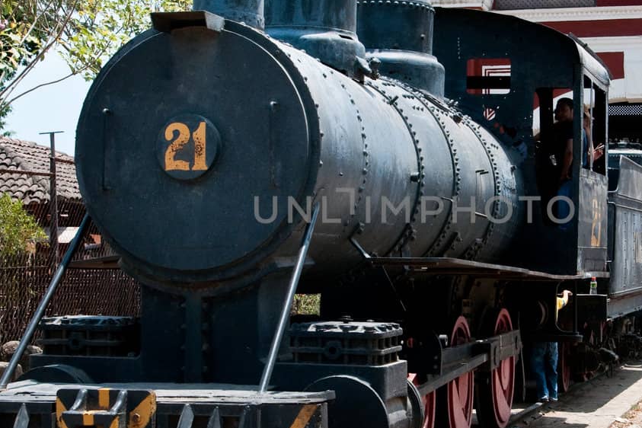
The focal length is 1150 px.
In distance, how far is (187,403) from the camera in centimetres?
513

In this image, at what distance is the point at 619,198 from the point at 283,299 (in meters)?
7.00

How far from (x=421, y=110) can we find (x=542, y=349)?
13.5 ft

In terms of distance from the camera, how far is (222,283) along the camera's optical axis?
6003 millimetres

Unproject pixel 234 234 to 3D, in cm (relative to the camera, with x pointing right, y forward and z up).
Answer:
(-44, 590, -10)

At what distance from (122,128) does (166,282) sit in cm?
85

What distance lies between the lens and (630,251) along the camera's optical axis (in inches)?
504

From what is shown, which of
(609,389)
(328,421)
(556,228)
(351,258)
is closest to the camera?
(328,421)

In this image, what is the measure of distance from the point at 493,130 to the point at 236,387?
5.00 meters

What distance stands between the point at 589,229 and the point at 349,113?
179 inches

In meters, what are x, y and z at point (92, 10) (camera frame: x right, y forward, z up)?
(-2.98, 15.43, 2.67)

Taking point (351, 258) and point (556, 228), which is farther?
point (556, 228)

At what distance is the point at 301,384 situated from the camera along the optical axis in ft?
18.4

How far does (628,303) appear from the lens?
12913mm

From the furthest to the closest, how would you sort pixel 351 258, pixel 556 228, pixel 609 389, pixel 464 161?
pixel 609 389, pixel 556 228, pixel 464 161, pixel 351 258

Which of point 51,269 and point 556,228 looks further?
point 51,269

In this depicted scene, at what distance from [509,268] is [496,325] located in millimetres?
1659

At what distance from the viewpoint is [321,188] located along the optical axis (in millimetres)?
5863

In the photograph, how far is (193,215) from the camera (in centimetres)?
601

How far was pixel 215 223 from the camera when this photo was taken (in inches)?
234

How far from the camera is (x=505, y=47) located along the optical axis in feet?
33.4

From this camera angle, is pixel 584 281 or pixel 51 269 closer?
pixel 584 281

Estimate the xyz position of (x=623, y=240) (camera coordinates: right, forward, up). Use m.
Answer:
(3.27, 12.26, -0.29)
